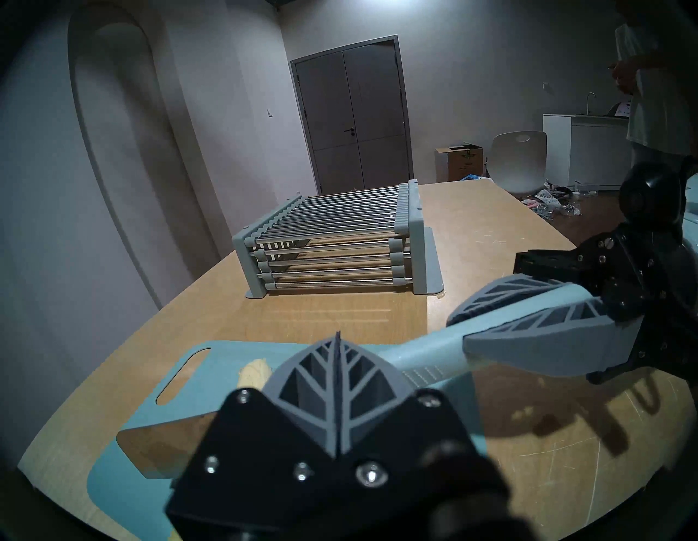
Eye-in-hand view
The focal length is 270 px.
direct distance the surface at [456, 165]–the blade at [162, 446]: 142 inches
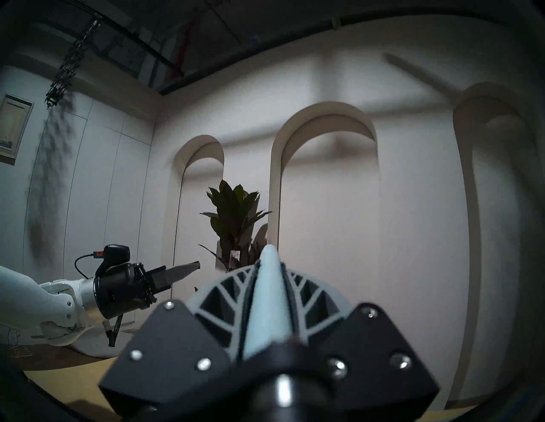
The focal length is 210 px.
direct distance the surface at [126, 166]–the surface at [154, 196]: 18 inches
